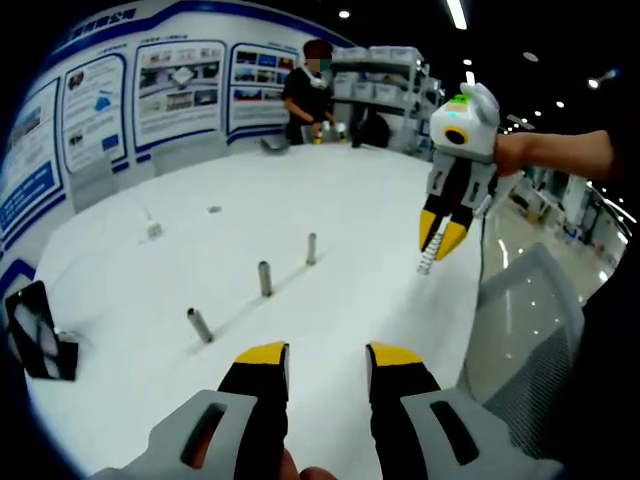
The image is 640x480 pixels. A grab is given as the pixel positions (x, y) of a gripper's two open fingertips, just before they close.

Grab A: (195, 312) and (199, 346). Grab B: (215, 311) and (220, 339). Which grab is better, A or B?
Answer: A

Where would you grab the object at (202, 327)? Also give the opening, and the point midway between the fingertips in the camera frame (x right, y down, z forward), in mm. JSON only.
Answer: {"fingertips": [[184, 341], [218, 315]], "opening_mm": 54, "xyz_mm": [-139, 95, 200]}

